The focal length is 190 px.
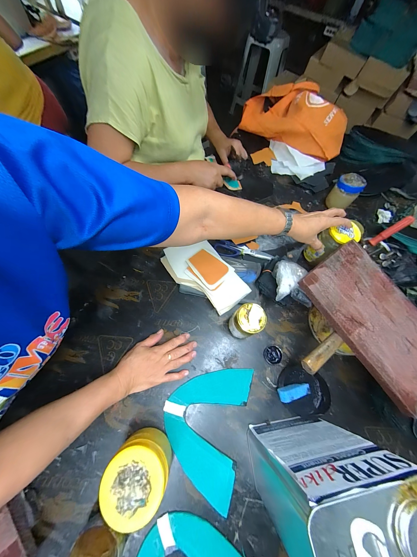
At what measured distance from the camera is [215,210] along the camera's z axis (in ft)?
0.937

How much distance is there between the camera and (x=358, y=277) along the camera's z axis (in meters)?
0.375

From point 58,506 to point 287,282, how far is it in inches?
22.99

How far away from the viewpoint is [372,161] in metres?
0.692

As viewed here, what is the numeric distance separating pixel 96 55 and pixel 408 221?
0.751 m

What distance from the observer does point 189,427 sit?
0.385 m

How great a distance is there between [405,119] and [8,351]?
1.589m

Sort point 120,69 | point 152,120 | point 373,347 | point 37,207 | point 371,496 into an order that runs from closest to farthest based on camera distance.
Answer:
point 37,207
point 371,496
point 373,347
point 120,69
point 152,120

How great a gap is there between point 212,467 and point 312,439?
19.2 centimetres

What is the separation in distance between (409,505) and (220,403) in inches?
11.00

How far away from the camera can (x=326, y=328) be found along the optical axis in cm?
42.1

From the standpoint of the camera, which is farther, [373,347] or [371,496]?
[373,347]

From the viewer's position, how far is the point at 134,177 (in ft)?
0.686

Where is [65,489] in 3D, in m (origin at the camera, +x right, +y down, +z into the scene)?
(-0.252, 0.370, 0.340)

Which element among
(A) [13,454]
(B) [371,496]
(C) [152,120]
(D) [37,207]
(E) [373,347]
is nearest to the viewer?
(D) [37,207]

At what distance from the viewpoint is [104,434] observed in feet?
1.220

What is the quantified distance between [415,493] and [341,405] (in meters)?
0.246

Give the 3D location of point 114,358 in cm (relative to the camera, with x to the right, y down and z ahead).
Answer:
(-20.9, 17.7, 42.6)

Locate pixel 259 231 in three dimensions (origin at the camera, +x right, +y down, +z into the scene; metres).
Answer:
(0.097, -0.090, 0.356)

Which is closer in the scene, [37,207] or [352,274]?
[37,207]

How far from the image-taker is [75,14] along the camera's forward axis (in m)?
1.321

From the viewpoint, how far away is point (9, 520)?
0.295m

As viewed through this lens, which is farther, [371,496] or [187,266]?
[187,266]
